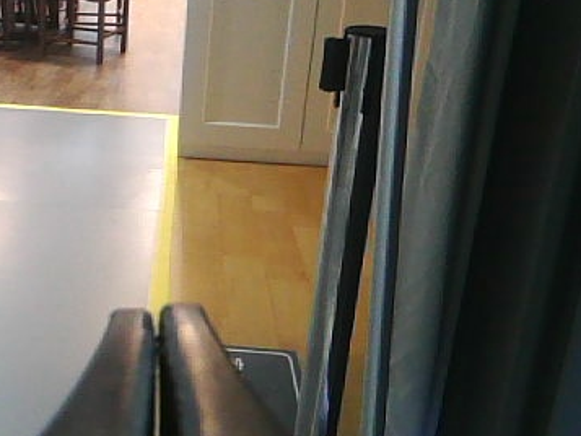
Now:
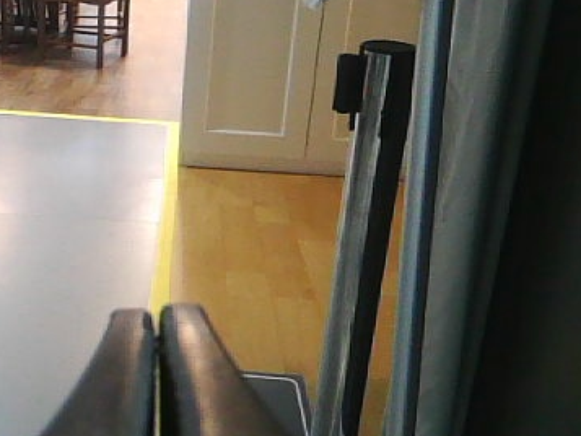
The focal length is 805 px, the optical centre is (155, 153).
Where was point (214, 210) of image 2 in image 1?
[211, 199]
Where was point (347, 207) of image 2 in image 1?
[333, 180]
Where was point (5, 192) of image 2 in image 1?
[9, 182]
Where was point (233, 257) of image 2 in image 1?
[230, 243]
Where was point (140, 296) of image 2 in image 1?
[141, 279]
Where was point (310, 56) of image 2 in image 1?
[304, 50]
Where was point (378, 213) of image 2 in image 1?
[361, 185]
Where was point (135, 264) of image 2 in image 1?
[136, 249]
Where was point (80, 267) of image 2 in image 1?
[83, 252]
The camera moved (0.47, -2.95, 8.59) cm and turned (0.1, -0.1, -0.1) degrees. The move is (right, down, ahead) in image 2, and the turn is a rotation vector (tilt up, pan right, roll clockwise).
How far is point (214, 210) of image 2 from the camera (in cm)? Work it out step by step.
Same point in image 1: (211, 199)
Lens distortion: small
Without the rotation = (211, 199) rotated by (-0.1, 0.1, 0.1) degrees = (212, 201)
Parallax in y = 201 - 210 = -9 px, too small to triangulate
Depth ≈ 271.1 cm
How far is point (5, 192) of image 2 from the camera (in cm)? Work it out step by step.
Same point in image 1: (9, 182)
Lens distortion: small
Without the rotation = (9, 182) rotated by (-0.1, 0.1, 0.1) degrees = (10, 183)
Parallax in y = 183 - 192 = -9 px, too small to triangulate
Depth ≈ 275.6 cm
